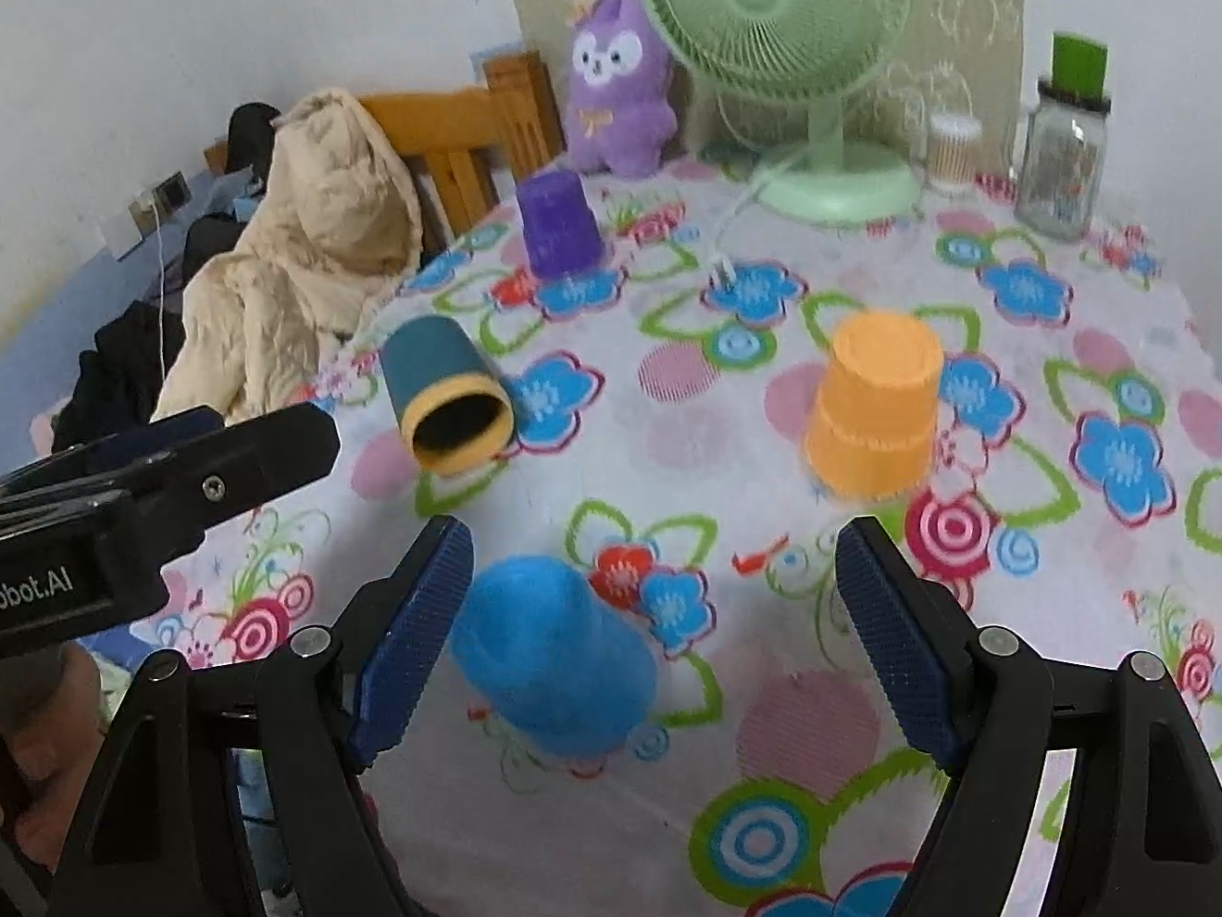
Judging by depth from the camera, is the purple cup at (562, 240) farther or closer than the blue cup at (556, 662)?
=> farther
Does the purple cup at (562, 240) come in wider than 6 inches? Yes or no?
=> No.
